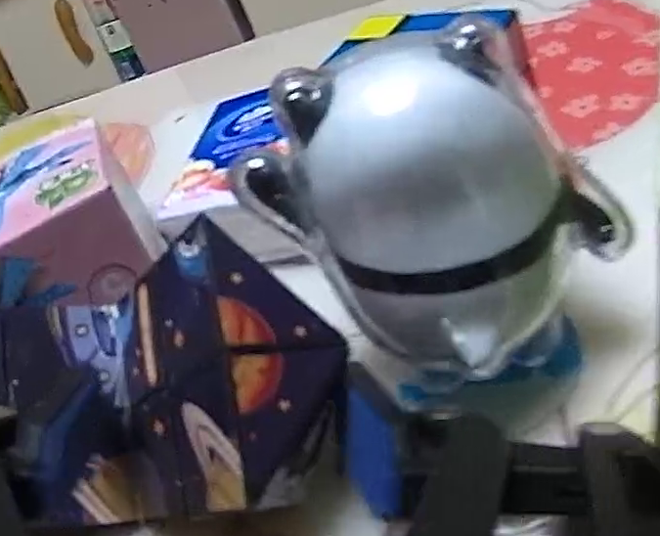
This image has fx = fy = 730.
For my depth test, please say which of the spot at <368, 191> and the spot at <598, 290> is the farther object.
spot at <598, 290>
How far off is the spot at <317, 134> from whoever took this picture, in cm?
11.8
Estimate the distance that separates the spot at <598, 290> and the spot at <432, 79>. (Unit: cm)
8.1
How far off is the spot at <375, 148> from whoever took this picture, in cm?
11.4
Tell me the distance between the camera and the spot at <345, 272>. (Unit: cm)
12.4
